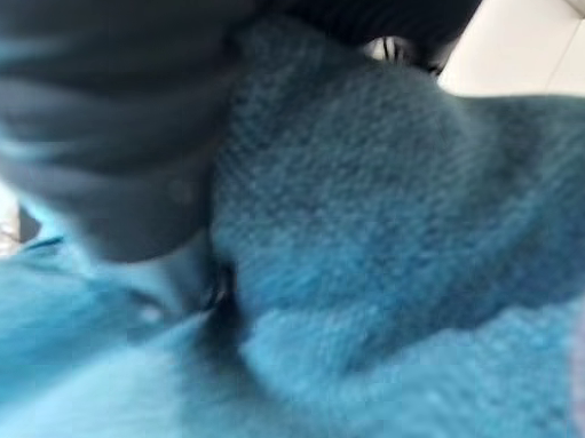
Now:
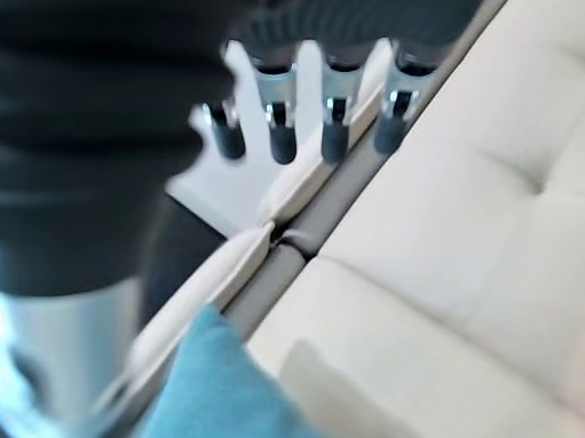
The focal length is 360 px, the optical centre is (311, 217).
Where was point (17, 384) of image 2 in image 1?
moved
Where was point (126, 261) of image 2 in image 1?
on the gripper
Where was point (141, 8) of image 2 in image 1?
on the gripper
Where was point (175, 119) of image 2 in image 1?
on the gripper
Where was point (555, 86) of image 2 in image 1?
out of view
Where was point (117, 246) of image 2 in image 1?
on the gripper
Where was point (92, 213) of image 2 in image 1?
on the gripper
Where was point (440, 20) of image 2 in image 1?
on the gripper
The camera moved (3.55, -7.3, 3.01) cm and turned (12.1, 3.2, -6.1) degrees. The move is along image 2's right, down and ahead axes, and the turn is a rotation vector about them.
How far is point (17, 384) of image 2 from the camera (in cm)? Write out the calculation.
Same point in image 1: it moved, so can't triangulate
Depth by eye ≈ 12.2 cm
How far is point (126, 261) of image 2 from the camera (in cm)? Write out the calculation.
Same point in image 1: it moves with the camera, so can't triangulate
Depth by eye ≈ 8.7 cm
